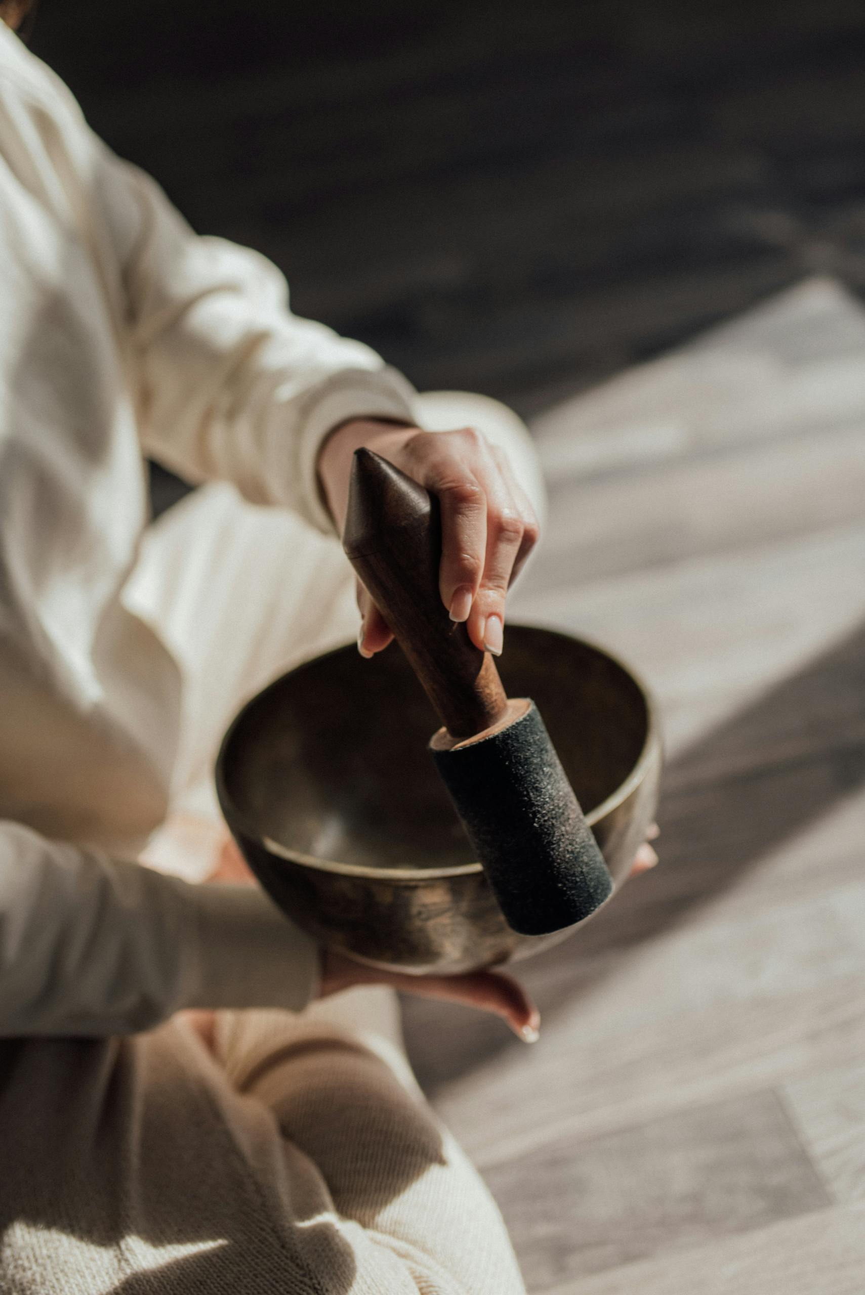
what is distance of the point at (575, 846) to the camera
0.604 m.
Could you check which is nearer to the camera, the bowl rim or the singing bowl?
The bowl rim.
What's the range from the camera to the point at (140, 923)?
0.714 m.
Estimate the distance between the camera and the point at (607, 937).
0.955 m.
Estimate how far from the lens the point at (59, 971) is.
0.687 m.
Judging from the image, how far is the singing bowl located at (395, 811) from the point at (140, 923)?
0.147 m.
